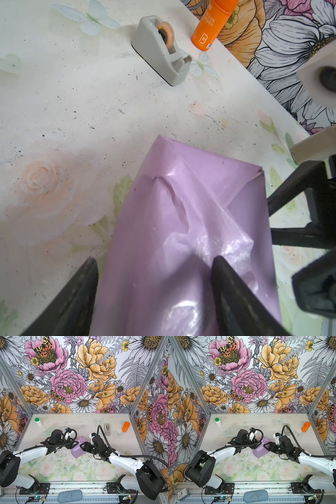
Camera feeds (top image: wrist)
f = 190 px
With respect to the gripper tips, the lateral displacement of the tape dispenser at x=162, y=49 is 18 millimeters right.
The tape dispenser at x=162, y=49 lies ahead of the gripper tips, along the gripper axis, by 323 millimeters.
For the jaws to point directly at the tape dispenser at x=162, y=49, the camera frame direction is up.
